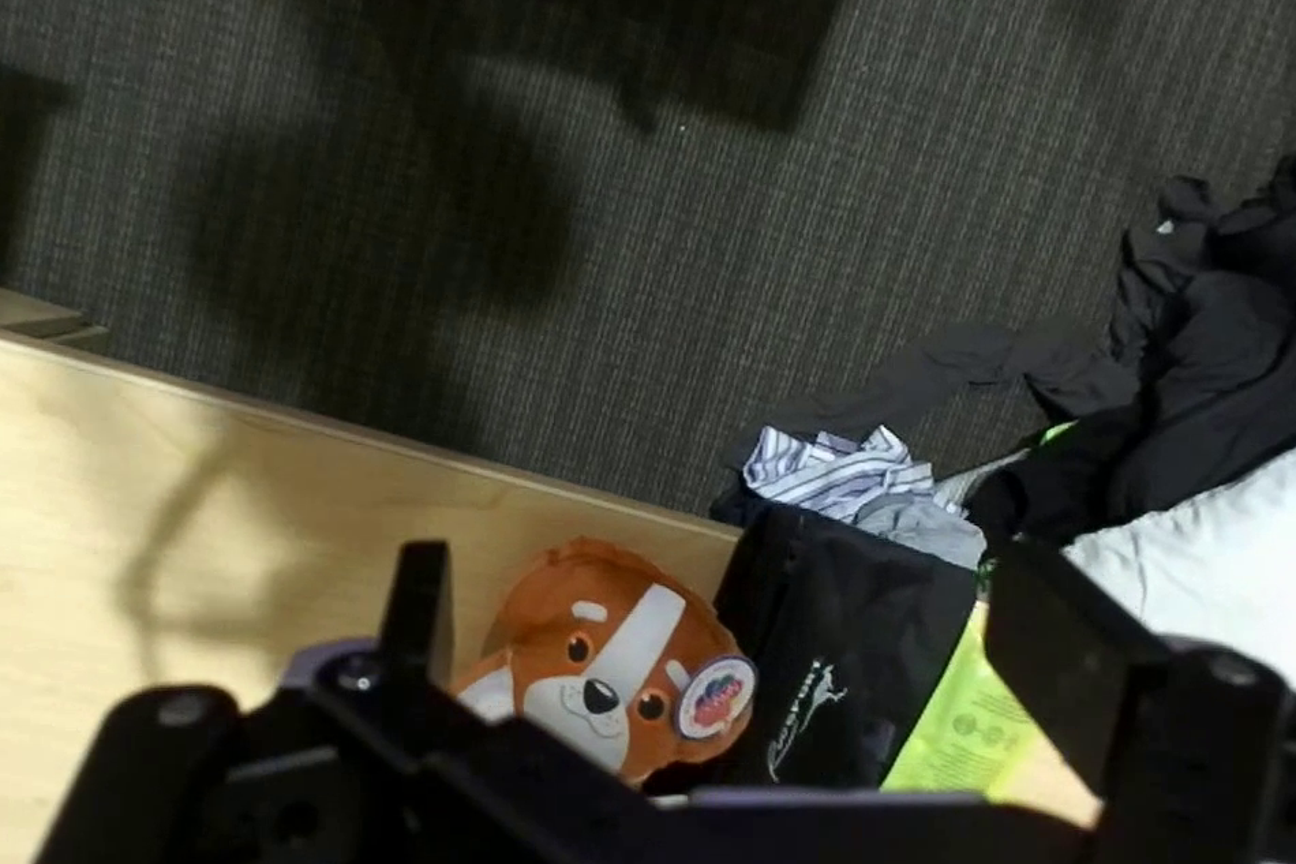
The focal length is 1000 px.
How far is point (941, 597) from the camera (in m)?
0.416
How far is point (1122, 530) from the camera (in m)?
1.023
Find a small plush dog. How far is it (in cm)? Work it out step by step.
Position in the image: (617, 664)
Edges: (505, 603), (733, 740)
Size in pixels = sqrt((733 - 505)^2 + (740 - 603)^2) = 266 px
Actual size ≈ 9.9 cm
Distance from the camera = focal length * actual size / size in pixels = 1000 * 9.9 / 266 = 37.2 cm
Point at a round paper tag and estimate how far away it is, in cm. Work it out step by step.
Position in the image: (719, 691)
Edges: (680, 729), (750, 663)
Size in pixels = sqrt((750 - 680)^2 + (729 - 663)^2) = 96 px
Actual size ≈ 3.5 cm
Distance from the camera = focal length * actual size / size in pixels = 1000 * 3.5 / 96 = 36.5 cm
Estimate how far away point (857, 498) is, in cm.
113.6
